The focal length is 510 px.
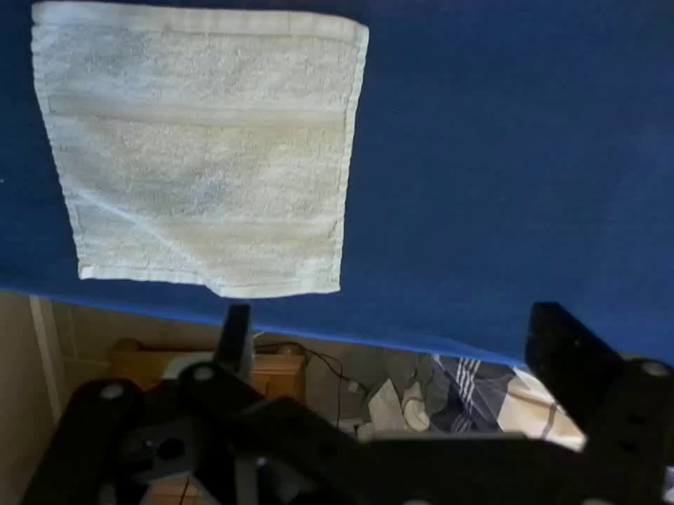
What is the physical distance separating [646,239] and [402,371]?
0.854 m

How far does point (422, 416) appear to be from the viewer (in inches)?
45.46

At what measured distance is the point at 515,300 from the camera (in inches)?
19.12

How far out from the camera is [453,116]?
40.2 centimetres

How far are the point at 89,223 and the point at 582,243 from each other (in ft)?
1.382

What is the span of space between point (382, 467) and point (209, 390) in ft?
0.147

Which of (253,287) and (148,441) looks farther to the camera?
(253,287)

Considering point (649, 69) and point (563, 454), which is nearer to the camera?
point (563, 454)

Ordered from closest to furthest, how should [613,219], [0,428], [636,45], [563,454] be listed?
1. [563,454]
2. [636,45]
3. [613,219]
4. [0,428]

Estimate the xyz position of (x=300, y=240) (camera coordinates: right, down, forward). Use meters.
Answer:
(-0.032, -0.011, 0.446)

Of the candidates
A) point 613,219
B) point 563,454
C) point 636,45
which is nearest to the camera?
point 563,454

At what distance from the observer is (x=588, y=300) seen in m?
0.490

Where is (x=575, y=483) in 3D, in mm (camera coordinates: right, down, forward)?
(35, 34, 78)

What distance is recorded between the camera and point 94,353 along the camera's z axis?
1.556 m

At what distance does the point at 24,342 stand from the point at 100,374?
0.301 m

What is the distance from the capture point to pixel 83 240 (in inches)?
16.96

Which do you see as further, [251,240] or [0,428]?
[0,428]

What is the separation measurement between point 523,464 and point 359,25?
339 millimetres

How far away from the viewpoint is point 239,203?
0.425 m

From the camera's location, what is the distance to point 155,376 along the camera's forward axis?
1.526 metres

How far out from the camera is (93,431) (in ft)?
0.301

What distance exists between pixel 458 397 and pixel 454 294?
2.192 ft

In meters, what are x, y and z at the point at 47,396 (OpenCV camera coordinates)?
(-0.898, 0.448, 1.528)
